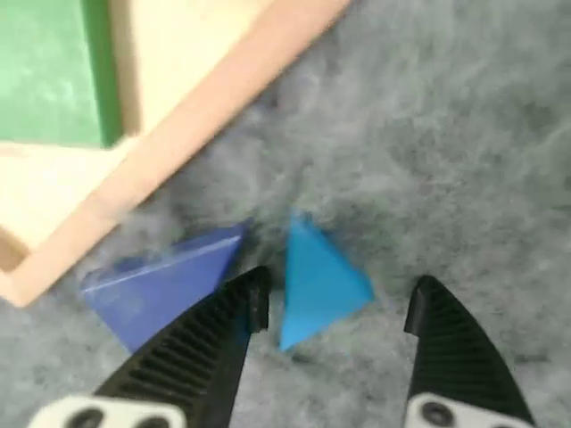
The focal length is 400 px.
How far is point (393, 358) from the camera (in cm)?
13.0
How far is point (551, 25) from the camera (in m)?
0.08
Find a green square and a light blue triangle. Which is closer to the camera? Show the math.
Green square: at (49, 72), depth ≈ 8.5 cm
Light blue triangle: at (318, 282), depth ≈ 10.8 cm
Depths: 8.5 < 10.8
Closer: green square
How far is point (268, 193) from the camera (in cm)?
10.5
